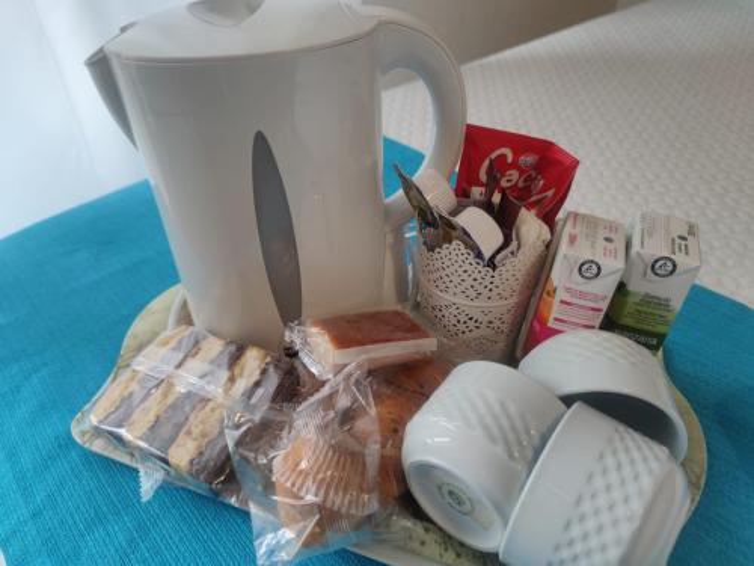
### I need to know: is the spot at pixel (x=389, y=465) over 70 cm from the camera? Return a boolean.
False

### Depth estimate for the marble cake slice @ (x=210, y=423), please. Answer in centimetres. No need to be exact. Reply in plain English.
The distance between the lens and the marble cake slice @ (x=210, y=423) is 44 cm.

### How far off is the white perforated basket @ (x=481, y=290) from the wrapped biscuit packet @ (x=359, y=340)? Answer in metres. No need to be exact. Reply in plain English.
From the wrapped biscuit packet @ (x=359, y=340) to the white perforated basket @ (x=481, y=290) it is 0.08 m.

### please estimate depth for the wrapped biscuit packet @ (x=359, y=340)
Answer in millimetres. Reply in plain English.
From where the picture was taken, the wrapped biscuit packet @ (x=359, y=340) is about 460 mm away.

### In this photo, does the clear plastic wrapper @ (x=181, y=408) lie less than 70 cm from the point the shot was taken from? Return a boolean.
True

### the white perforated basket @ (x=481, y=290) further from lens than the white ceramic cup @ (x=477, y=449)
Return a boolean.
True

